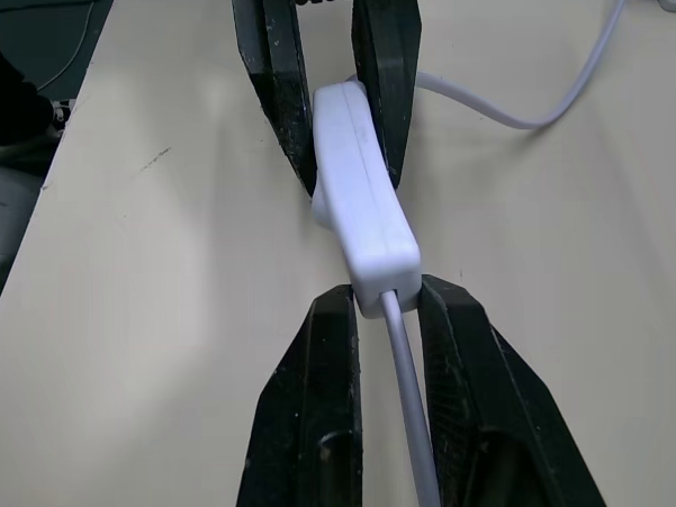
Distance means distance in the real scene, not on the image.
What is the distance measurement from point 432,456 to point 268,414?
0.100ft

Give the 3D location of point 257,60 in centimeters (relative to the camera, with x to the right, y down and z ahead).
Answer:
(-2.0, -4.7, 10.7)

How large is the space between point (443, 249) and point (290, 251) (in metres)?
0.062

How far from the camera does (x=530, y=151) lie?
203mm

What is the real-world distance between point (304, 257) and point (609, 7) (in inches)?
9.06

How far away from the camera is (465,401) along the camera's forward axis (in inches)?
2.48

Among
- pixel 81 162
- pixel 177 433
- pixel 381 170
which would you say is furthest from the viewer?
pixel 81 162

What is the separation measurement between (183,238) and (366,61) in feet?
0.338

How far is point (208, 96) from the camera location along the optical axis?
0.207 m

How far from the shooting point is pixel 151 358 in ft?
0.512

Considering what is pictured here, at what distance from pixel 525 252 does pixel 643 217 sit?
0.197 feet

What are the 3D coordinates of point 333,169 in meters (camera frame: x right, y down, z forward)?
(-0.001, -0.018, 0.094)

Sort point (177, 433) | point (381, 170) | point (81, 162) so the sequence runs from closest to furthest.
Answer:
point (381, 170) → point (177, 433) → point (81, 162)

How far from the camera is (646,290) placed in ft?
0.579

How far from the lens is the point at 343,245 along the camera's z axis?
88 mm

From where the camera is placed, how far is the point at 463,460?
62mm

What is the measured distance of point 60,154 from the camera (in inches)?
7.48

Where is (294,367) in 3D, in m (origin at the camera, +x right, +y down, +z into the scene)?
(-0.007, 0.018, 0.071)

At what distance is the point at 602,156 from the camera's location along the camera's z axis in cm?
20.4

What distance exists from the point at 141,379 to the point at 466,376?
0.414 ft

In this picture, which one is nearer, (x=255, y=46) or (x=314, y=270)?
(x=255, y=46)

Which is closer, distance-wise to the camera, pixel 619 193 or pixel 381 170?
pixel 381 170

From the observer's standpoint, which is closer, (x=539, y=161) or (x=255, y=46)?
(x=255, y=46)
